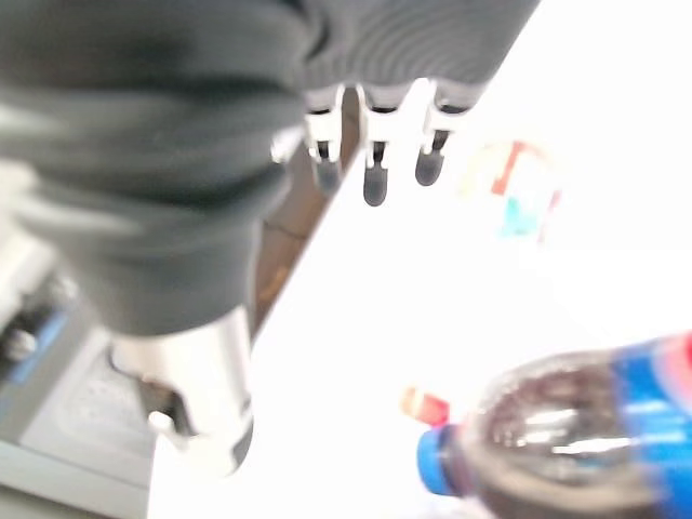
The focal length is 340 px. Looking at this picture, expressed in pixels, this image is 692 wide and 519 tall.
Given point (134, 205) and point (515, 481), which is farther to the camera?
point (515, 481)

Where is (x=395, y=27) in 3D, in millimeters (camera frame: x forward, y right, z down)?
(70, 13, -51)

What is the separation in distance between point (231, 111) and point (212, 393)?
9.5cm

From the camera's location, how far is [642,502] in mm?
87

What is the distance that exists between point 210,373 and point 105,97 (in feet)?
0.27

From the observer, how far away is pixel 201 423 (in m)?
0.13

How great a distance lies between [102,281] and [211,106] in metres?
0.04

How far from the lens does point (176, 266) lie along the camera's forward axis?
2.81 inches

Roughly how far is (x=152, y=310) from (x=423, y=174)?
0.17m

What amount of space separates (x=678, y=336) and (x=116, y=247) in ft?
0.49

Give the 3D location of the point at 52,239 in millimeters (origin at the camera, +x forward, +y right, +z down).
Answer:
(62, -50, -7)

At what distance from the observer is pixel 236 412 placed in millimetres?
137

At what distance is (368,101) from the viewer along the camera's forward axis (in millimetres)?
136

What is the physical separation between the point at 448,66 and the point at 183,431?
152mm

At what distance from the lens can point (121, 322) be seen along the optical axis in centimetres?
8.5

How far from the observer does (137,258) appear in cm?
6.7

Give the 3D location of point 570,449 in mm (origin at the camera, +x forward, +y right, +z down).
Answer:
(99, 70, 50)

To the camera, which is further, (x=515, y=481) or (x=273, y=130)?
(x=515, y=481)

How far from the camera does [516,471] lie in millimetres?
107

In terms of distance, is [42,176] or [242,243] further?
[242,243]

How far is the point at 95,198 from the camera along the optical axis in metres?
0.06
